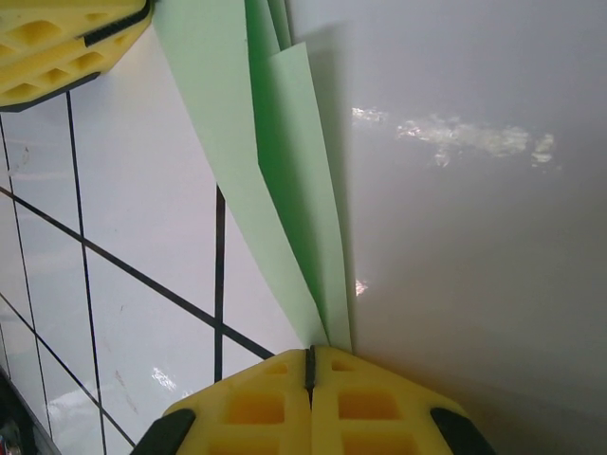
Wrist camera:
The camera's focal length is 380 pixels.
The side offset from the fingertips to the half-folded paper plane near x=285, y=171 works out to 6 mm left.
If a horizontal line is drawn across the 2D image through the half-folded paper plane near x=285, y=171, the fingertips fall below it.
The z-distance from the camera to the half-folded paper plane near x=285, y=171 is 88 mm.
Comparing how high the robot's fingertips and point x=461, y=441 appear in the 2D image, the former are higher.
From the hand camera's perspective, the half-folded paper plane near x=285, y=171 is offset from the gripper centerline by 46 mm up.
